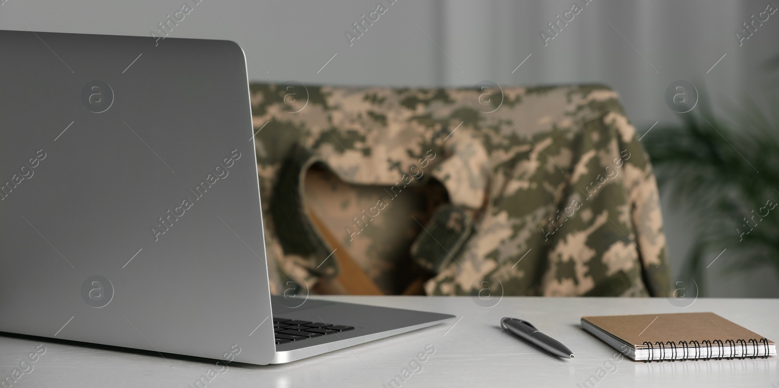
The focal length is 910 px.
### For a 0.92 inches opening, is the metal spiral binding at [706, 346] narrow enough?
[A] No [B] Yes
B

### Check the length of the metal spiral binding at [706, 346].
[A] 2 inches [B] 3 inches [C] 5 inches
B

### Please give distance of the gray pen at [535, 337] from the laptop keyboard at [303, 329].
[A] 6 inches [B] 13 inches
A

